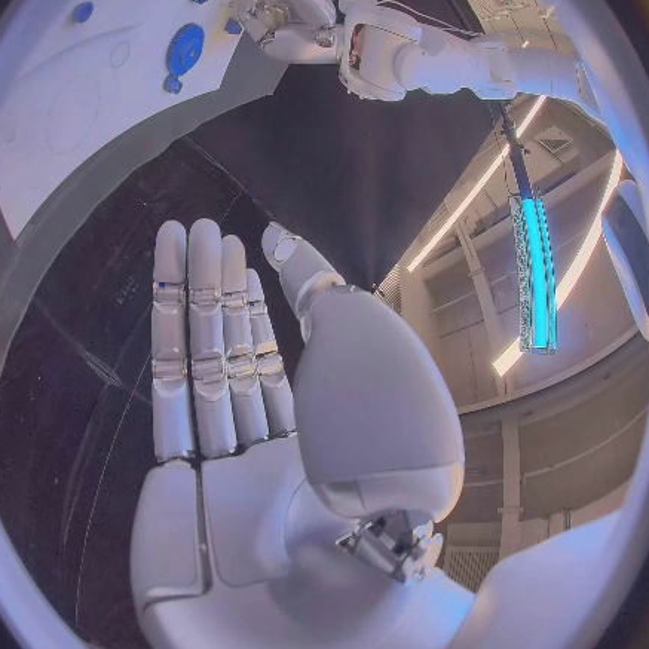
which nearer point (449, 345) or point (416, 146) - point (416, 146)
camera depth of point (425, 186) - 41 in
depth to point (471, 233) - 100 in
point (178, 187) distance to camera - 26 in
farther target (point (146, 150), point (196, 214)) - point (196, 214)
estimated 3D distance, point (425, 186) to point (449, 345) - 74 in
